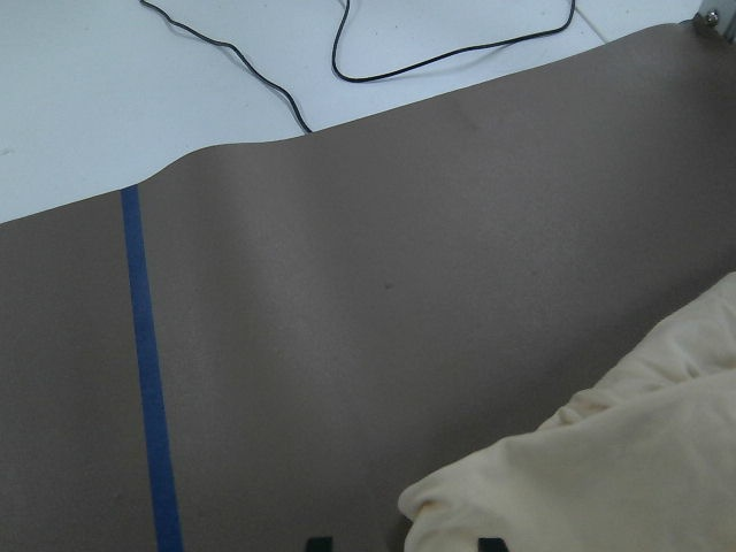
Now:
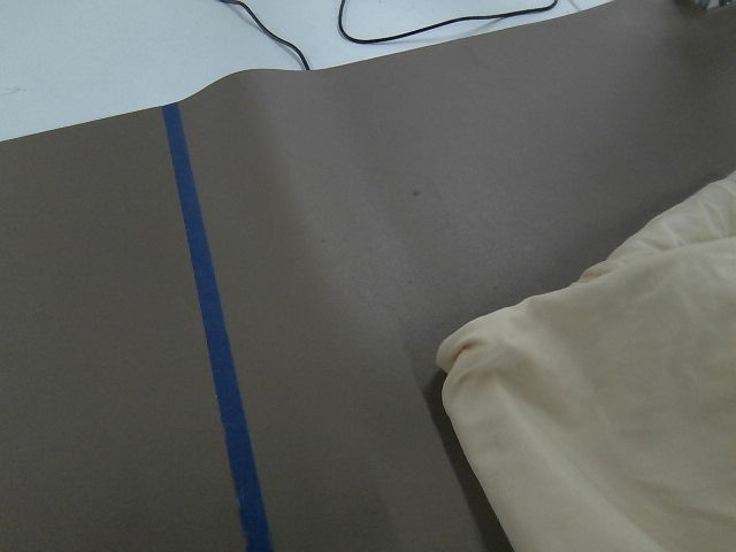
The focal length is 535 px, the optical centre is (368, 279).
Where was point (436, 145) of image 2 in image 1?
[413, 226]
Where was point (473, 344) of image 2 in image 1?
[435, 501]
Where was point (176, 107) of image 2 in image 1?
[136, 190]
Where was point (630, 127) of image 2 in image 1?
[639, 195]
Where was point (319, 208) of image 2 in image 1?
[279, 309]
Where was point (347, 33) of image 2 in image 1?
[341, 72]
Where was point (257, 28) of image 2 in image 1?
[247, 71]
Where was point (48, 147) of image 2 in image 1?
[3, 243]
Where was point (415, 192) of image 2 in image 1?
[387, 286]
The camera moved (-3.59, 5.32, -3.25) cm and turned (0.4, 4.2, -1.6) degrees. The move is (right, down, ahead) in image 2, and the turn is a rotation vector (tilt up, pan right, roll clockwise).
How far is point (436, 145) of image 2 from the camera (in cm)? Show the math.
Match in image 1: (413, 226)
Lens distortion: small
With the camera's turn undone = (413, 226) rotated by (-0.4, -4.2, 1.6) degrees = (375, 231)
Shift in y = 231 - 145 = 86 px
Pixels from centre = 231 - 279 = -48 px
Depth = (focal length * move down - pixels from centre * move ahead) / shift = (535 * 5.32 - (-48) * (-3.25)) / 86 = (2846.2 - 156) / 86 = 2690.2 / 86 = 31.3 cm
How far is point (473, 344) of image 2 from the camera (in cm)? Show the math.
Match in image 1: (435, 501)
Lens distortion: small
With the camera's turn undone = (435, 501) rotated by (-0.4, -4.2, 1.6) degrees = (389, 505)
Shift in y = 505 - 344 = 161 px
Pixels from centre = 505 - 279 = 226 px
Depth = (focal length * move down - pixels from centre * move ahead) / shift = (535 * 5.32 - 226 * (-3.25)) / 161 = (2846.2 - (-734.5)) / 161 = 3580.7 / 161 = 22.2 cm
